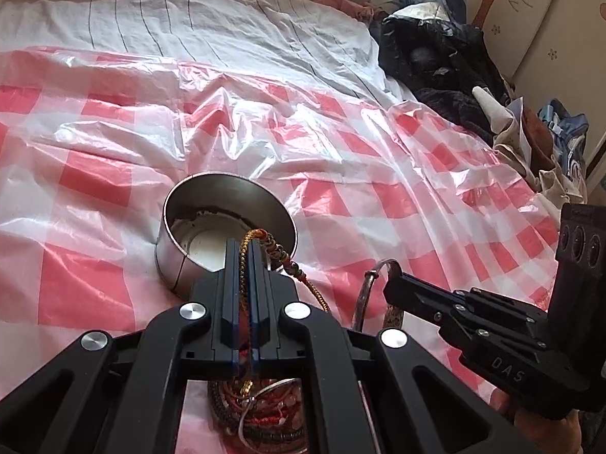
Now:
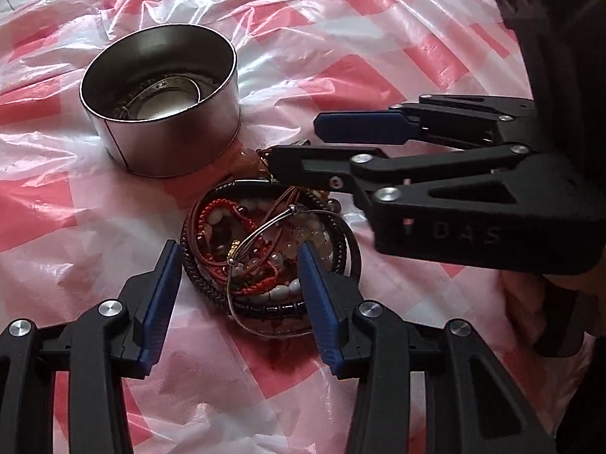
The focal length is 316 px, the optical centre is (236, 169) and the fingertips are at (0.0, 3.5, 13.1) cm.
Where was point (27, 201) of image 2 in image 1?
[87, 284]
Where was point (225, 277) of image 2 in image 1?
[240, 407]
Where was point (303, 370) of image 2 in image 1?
out of view
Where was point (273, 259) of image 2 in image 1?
[280, 405]
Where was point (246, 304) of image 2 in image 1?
[247, 428]
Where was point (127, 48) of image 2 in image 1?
[207, 183]
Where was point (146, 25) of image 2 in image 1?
[218, 155]
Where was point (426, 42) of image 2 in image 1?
[427, 256]
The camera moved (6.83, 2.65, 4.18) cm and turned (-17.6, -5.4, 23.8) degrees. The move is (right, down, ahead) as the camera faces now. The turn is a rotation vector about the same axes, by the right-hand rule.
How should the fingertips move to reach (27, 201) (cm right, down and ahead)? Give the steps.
In image 1: (87, 284)
Lens distortion: too large to triangulate
Depth by eye: about 14.8 cm
Right of the camera: about -11.7 cm
Down from the camera: about 1.8 cm
From the fingertips = (right, down, depth) - fingertips = (-11.7, 1.8, 14.8) - (0.0, 3.5, 13.1) = (-11.7, -1.7, 1.7) cm
Between the fingers? no
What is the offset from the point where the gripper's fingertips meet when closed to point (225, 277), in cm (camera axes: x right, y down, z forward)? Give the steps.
In image 1: (240, 407)
Lens distortion: too large to triangulate
Depth by eye: about 13.6 cm
Right of the camera: about -0.5 cm
Down from the camera: about 4.8 cm
From the fingertips = (right, down, depth) - fingertips = (-0.5, 4.8, 13.6) - (0.0, 3.5, 13.1) = (-0.5, 1.3, 0.5) cm
Between the fingers? maybe
